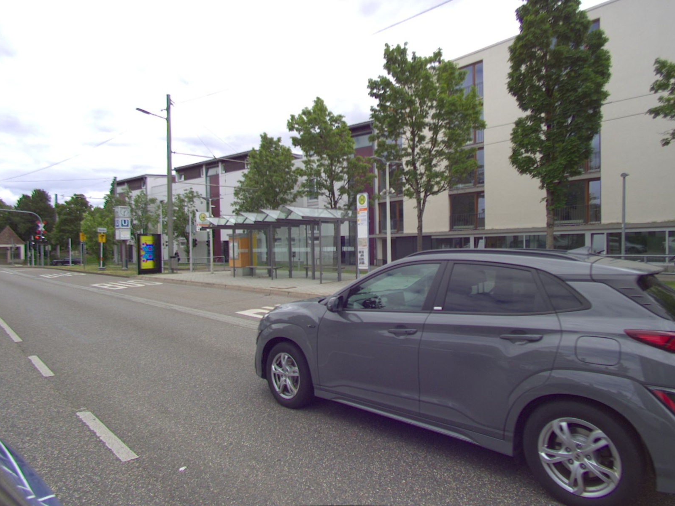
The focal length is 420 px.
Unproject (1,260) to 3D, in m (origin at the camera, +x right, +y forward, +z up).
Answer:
(-56.58, 72.07, -1.26)

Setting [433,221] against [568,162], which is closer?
[568,162]

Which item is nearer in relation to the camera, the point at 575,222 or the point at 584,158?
the point at 584,158

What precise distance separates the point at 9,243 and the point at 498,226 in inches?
3049

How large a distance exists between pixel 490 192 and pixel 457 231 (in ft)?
10.6

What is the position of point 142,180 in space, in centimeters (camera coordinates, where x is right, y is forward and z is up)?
(-2535, 5521, 912)

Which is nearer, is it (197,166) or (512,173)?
(512,173)

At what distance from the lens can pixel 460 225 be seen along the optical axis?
29.9m

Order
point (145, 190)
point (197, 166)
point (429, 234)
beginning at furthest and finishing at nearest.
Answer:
point (145, 190) > point (197, 166) > point (429, 234)

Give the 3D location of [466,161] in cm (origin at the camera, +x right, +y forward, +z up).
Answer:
(644, 2076, 443)

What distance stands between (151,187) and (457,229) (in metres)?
41.9

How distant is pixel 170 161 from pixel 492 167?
19.4 m

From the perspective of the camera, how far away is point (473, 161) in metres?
19.3

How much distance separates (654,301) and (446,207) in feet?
87.0

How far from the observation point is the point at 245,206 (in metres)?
36.5

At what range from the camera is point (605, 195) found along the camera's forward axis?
70.6 ft

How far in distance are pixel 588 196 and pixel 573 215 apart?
301 centimetres

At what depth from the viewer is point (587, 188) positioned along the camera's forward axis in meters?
22.3

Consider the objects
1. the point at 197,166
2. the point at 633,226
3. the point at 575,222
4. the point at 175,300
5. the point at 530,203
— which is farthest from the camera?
the point at 197,166

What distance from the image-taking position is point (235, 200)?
143ft

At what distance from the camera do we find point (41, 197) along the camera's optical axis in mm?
72682

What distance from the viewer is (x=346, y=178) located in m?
28.2

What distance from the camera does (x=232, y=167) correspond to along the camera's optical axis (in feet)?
143
